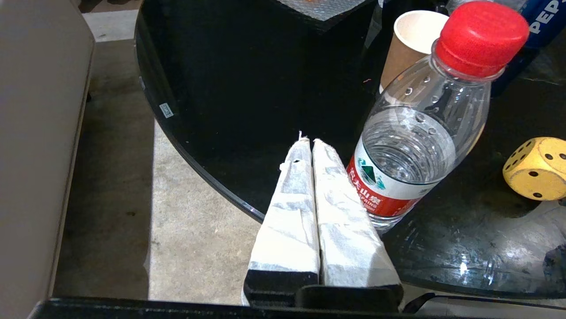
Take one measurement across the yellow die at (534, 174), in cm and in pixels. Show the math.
Actual size ≈ 6.4 cm
Edge pixels: (534, 138), (534, 199)
Apparent size = 199 − 138 = 61 px
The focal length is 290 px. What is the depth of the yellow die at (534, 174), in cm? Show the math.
Depth = focal length × actual size / apparent size = 290 × 6.4 / 61 = 30.4 cm
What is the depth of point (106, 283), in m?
0.653
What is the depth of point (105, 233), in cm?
71.3
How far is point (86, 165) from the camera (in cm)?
81.1
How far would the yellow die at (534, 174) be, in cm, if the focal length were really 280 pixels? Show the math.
Depth = focal length × actual size / apparent size = 280 × 6.4 / 61 = 29.4 cm
